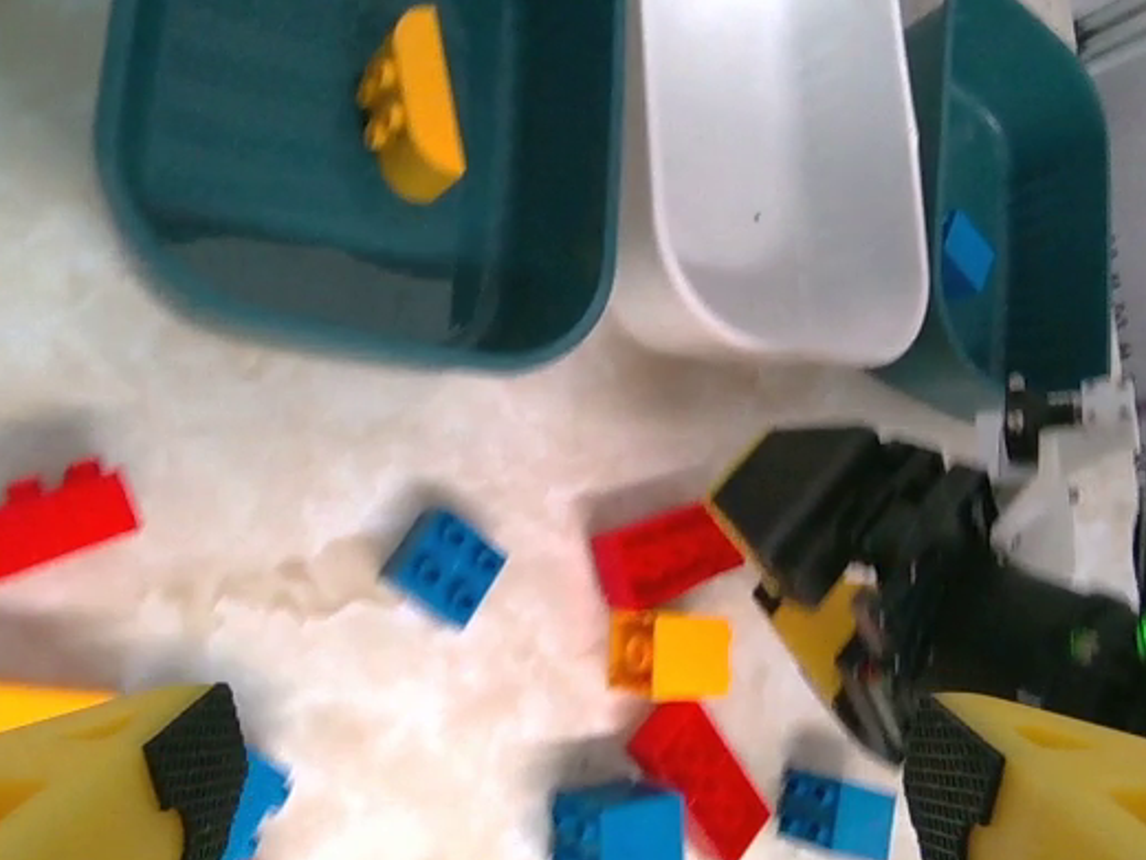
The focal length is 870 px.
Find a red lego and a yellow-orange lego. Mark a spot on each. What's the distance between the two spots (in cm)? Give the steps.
Red lego: at (678, 748), depth ≈ 34.6 cm
Yellow-orange lego: at (403, 91), depth ≈ 30.5 cm
Gap across the image ≈ 26.9 cm
Depth gap = 34.6 - 30.5 = 4.1 cm
Straight-line distance = sqrt(gap across the image^2 + depth gap^2) = sqrt(26.9^2 + 4.1^2) = 27.2 cm
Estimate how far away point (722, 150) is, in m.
0.435
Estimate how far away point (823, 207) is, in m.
0.446
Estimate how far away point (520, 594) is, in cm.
34.1
